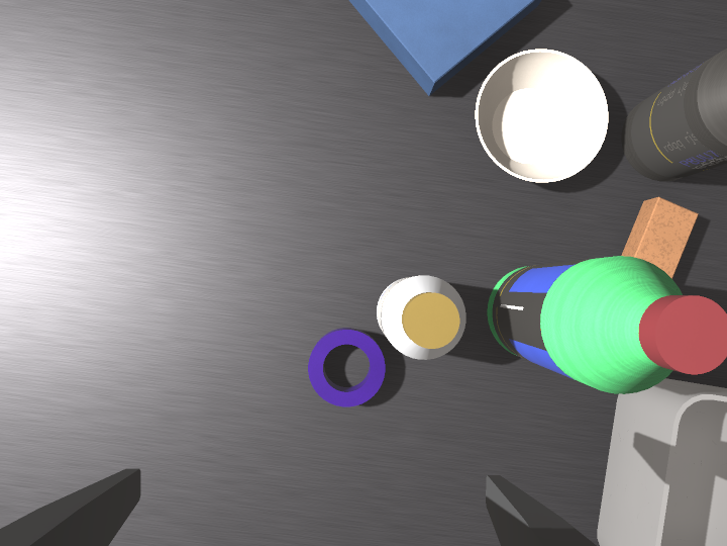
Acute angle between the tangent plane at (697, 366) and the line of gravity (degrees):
90
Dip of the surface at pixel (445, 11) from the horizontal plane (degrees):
0
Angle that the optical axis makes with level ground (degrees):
88
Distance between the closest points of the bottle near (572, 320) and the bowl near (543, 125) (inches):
2
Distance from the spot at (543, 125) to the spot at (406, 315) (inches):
8
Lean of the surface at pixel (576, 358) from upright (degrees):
27
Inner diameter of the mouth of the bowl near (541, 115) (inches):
3
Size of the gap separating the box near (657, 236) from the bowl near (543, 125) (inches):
2
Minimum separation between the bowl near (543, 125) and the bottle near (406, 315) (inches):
3
